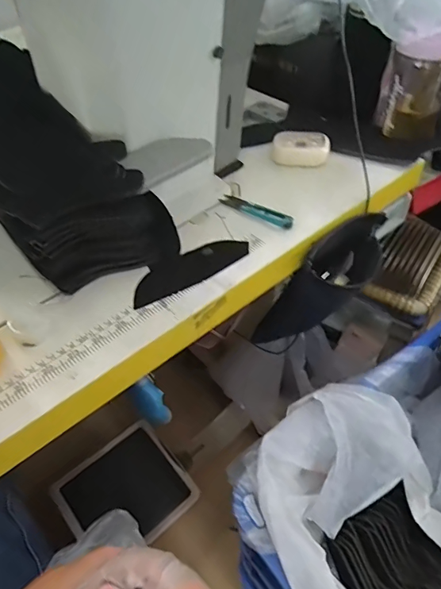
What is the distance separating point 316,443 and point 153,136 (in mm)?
395

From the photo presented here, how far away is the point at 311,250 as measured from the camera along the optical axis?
0.509 metres

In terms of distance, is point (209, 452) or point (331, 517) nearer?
point (331, 517)

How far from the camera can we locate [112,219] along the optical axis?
41.0 cm

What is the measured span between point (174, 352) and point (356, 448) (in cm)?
24.0

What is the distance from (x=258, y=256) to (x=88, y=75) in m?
0.240

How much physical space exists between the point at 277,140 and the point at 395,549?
531 mm

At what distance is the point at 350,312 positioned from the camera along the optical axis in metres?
1.063

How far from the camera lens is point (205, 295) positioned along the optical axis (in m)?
0.448

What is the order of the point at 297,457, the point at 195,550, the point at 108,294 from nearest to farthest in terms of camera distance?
the point at 108,294
the point at 297,457
the point at 195,550

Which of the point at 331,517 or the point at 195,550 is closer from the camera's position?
the point at 331,517

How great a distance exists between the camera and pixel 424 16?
0.577 meters

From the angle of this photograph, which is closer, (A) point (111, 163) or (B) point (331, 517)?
(A) point (111, 163)

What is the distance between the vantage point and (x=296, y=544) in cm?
42.7

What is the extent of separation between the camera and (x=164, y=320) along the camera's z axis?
1.417ft

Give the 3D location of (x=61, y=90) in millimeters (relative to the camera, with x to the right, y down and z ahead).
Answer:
(-159, -204, 443)

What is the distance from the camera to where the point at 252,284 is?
0.479 m

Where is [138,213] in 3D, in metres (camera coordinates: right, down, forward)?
(-0.080, -0.079, 0.431)

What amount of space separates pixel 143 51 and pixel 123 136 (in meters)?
0.081

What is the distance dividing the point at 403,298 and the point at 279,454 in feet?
1.478

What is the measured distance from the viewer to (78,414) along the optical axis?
1.302ft

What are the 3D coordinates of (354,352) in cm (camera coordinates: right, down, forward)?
(30.8, 13.4, 102.5)

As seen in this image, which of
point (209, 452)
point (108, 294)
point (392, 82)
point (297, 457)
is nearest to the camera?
point (108, 294)
